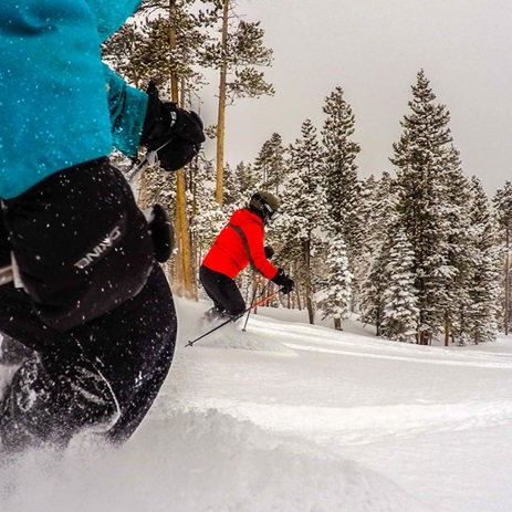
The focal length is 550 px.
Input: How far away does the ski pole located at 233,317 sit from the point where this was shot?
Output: 503.9 cm
